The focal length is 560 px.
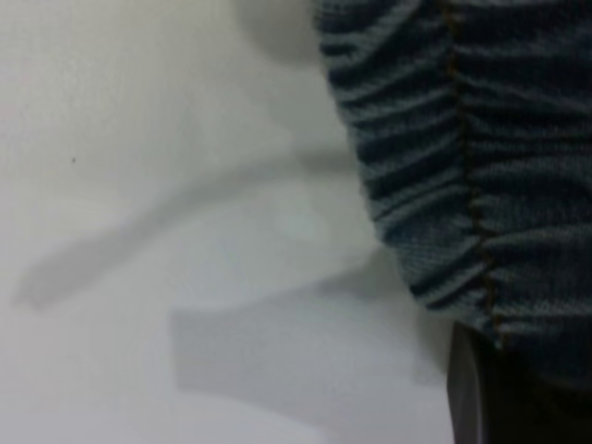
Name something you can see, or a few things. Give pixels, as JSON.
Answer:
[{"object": "waistband", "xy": [445, 157]}]

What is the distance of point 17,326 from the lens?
12.0 centimetres
